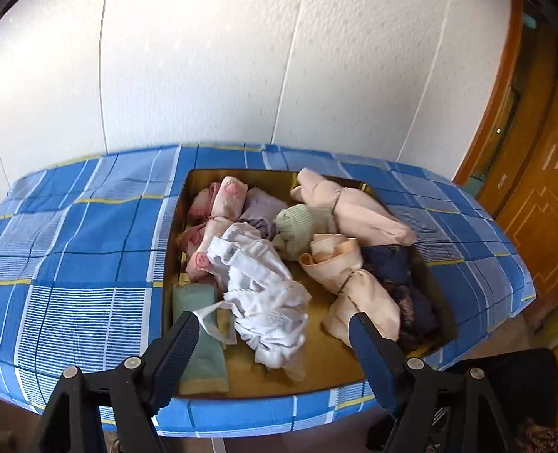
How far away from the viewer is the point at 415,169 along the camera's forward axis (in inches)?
26.45

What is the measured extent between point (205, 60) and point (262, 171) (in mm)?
256

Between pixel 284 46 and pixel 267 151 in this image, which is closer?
pixel 284 46

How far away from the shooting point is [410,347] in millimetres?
210

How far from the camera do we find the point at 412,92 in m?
0.49

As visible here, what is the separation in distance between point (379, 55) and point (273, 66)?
0.25 meters

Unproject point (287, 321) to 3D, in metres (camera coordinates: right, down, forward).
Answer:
(0.008, 0.082, 0.194)

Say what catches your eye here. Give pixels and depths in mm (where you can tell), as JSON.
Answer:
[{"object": "crumpled white garment", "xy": [263, 301], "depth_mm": 202}, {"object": "lilac roll", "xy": [263, 209]}, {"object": "pale green sock", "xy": [300, 220], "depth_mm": 278}, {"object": "white wall", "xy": [198, 66], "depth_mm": 358}, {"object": "blue plaid cloth", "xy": [75, 251], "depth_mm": 251}, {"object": "shallow yellow-brown box", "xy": [177, 228], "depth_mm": 282}]

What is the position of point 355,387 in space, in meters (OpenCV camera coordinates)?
(0.084, 0.171, 0.202)

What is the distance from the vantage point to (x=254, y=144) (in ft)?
1.70

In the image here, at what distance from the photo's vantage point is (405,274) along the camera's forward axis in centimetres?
24.6

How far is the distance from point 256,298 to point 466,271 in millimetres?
445

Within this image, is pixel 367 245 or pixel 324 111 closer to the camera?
pixel 367 245

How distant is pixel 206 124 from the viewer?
0.45m

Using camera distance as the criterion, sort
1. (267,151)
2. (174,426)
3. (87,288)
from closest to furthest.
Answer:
1. (174,426)
2. (87,288)
3. (267,151)

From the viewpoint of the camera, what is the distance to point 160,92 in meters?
0.37

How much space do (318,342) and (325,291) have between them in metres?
0.07

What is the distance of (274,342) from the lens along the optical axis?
0.631 feet
